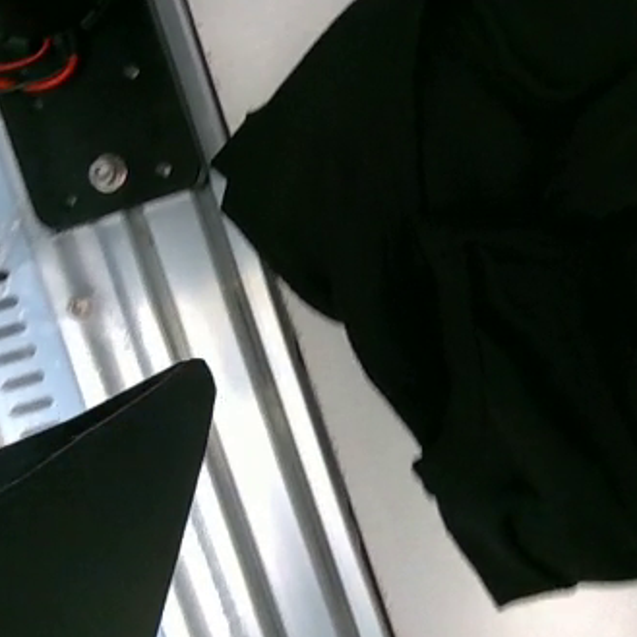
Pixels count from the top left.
For alignment with the black garment near x=521, y=171, is a rightward move of the end effector required? (yes/no) Answer: yes
How far ahead, along the approach direction, is the black garment near x=521, y=171 from the gripper fingers (inches)? Round it. Just the number. Answer: 4
